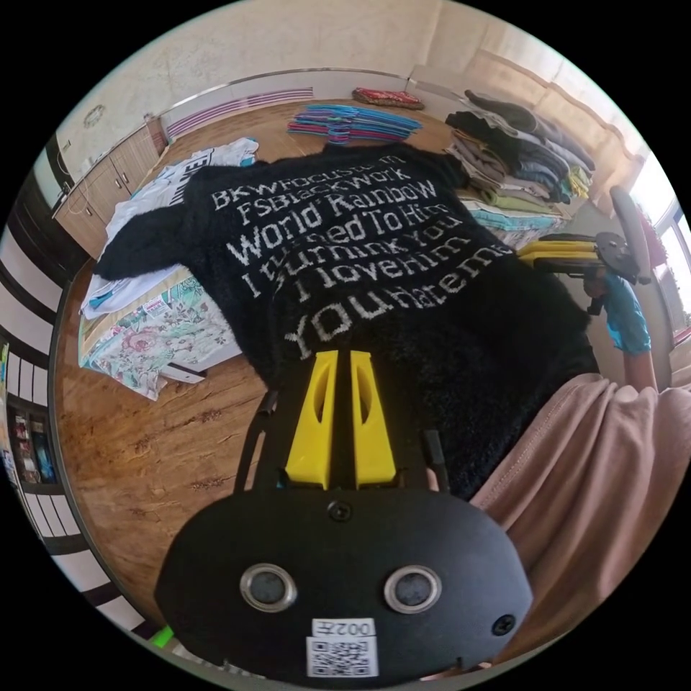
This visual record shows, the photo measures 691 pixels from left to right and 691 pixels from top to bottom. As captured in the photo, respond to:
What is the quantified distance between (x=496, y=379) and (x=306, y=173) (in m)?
0.51

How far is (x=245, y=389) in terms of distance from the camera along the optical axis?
2.630 feet

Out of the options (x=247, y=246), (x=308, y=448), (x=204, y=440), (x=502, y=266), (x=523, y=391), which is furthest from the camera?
(x=204, y=440)

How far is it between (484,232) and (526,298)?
17.2 centimetres

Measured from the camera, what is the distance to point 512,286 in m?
0.20

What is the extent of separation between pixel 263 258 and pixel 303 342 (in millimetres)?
207

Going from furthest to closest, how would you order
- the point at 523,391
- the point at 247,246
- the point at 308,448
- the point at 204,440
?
the point at 204,440 > the point at 247,246 > the point at 523,391 > the point at 308,448

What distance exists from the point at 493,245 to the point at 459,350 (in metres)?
0.23

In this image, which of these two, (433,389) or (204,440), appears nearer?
(433,389)

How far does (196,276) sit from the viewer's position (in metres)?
0.28

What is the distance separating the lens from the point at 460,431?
0.14 m

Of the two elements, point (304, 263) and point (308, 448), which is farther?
point (304, 263)

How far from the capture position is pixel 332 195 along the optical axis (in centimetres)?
31.1

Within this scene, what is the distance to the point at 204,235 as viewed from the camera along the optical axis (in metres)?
0.27

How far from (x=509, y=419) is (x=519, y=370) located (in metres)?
0.05

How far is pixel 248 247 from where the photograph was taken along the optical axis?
0.966 feet

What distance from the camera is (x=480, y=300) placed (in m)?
0.21

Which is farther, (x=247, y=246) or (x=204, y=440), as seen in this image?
(x=204, y=440)

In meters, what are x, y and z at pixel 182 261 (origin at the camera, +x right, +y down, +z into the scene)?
(-0.301, -0.163, 0.271)

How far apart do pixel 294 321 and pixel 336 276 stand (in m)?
0.07

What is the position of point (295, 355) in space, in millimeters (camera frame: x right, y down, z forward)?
(-55, 4, 204)

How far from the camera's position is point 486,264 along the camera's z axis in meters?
0.23

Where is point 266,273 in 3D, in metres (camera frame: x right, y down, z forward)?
(-0.135, -0.129, 0.303)
